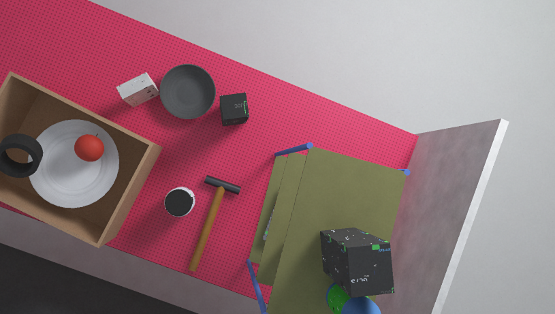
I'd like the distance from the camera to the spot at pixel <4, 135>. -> 4.6 ft
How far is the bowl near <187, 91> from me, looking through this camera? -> 5.1 ft
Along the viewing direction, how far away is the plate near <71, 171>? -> 4.5 ft
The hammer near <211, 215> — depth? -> 5.0 ft
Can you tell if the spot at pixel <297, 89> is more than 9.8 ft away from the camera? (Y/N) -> N
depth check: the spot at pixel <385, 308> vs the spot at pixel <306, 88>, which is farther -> the spot at pixel <306, 88>
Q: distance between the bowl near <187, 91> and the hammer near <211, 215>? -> 1.3 ft
